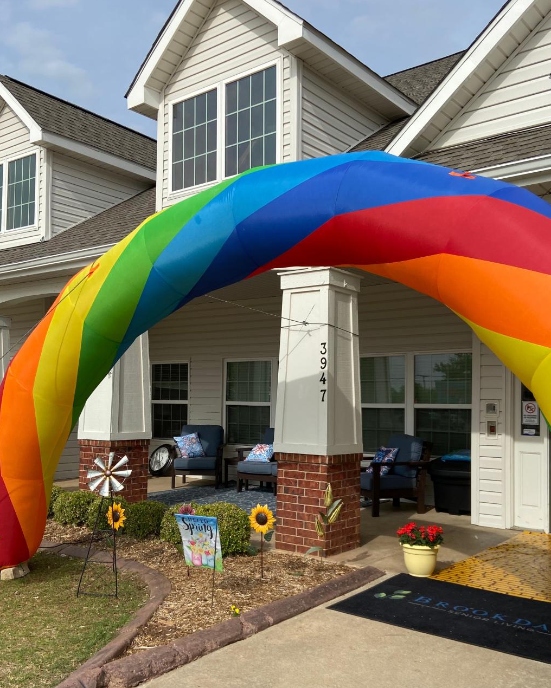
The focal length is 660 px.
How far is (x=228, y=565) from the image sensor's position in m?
6.30

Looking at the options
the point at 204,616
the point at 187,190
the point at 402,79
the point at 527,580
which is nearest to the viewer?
the point at 204,616

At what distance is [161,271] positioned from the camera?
15.3 feet

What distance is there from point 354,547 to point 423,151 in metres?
4.80

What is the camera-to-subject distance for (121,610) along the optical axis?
16.8 feet

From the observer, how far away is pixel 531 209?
3058 mm

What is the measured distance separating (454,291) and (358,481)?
4224mm

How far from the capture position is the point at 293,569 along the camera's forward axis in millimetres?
6164

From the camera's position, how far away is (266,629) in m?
4.73

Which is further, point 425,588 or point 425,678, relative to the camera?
point 425,588

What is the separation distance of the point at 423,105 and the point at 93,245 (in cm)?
549

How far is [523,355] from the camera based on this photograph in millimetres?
2911

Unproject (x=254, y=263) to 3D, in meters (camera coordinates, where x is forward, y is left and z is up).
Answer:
(4.34, 0.14, 0.53)

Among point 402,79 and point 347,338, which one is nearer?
point 347,338

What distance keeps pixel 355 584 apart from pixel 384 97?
709 centimetres

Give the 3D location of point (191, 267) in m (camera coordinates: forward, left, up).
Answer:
(4.54, 0.57, 0.52)

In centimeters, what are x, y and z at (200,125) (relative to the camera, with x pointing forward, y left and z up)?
(1002, 111, 325)

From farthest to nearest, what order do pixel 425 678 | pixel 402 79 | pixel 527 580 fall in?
pixel 402 79
pixel 527 580
pixel 425 678

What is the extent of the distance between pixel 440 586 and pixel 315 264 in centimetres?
326

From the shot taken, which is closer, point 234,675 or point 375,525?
point 234,675

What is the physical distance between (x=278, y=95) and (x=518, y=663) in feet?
24.1

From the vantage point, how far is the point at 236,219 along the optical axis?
420 centimetres

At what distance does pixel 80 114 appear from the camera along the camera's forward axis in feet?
46.6
